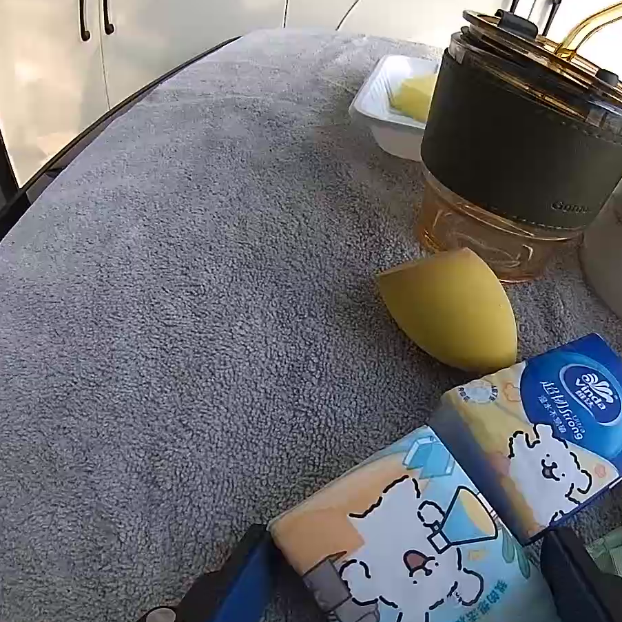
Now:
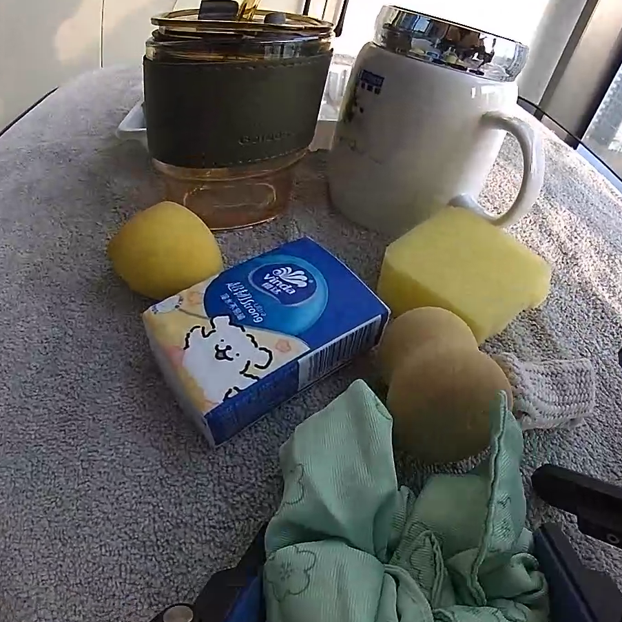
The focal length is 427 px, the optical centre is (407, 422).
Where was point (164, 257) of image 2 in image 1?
[466, 324]
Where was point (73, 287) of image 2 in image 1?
[311, 297]
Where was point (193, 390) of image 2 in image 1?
[521, 508]
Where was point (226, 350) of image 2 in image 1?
[553, 468]
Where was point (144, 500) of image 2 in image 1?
hidden
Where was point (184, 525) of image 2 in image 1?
out of view
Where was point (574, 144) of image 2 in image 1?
out of view
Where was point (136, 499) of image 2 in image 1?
hidden
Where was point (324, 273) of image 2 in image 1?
out of view
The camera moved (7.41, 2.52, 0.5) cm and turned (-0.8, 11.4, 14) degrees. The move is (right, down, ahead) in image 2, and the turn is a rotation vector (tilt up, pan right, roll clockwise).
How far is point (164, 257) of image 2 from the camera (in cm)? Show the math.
In image 1: (466, 324)
Lens distortion: too large to triangulate
Estimated depth ~ 13.2 cm
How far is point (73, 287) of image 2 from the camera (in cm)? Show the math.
In image 1: (311, 297)
Lens distortion: too large to triangulate
Estimated depth ~ 14.5 cm
